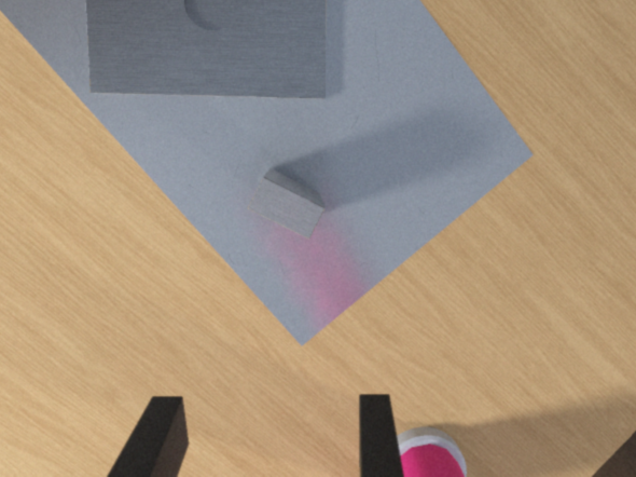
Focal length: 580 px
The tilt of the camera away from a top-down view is 10°.
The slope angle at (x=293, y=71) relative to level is 0°.
